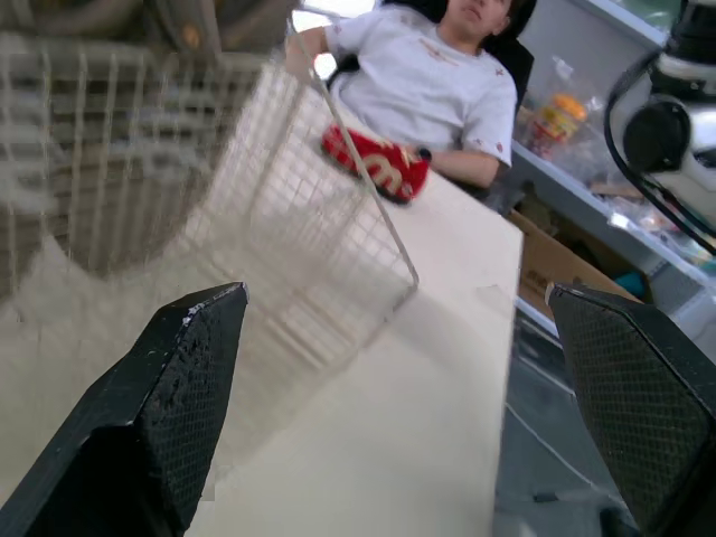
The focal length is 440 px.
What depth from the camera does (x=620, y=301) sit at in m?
0.080

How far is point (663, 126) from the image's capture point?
0.295 m

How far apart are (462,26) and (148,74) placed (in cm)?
107.7

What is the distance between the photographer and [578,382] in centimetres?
9.0

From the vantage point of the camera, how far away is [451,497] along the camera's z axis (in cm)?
31.7

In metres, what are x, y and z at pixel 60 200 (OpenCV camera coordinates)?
(-0.141, -0.030, 0.207)

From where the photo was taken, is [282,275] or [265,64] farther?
[282,275]

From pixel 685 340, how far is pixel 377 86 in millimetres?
1119

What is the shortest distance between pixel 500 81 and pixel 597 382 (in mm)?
1215

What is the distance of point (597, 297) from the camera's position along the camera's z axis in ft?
0.281

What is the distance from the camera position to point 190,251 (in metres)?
0.366

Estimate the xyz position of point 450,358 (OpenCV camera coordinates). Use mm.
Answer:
(88, 91, 433)

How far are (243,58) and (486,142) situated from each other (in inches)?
36.97

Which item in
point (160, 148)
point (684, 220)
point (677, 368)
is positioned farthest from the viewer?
point (684, 220)

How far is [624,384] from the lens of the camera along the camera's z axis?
7.4 cm

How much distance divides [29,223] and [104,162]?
0.043m

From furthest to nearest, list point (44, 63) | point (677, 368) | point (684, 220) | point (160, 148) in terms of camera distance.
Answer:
point (684, 220), point (160, 148), point (44, 63), point (677, 368)

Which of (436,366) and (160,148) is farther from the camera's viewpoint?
(436,366)

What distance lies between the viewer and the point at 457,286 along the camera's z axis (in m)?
0.542

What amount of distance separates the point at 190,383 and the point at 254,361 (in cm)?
26.0

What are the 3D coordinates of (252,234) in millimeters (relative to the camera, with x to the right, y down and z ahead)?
(-103, -29, 423)

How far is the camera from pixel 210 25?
184mm

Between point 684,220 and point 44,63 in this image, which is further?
point 684,220
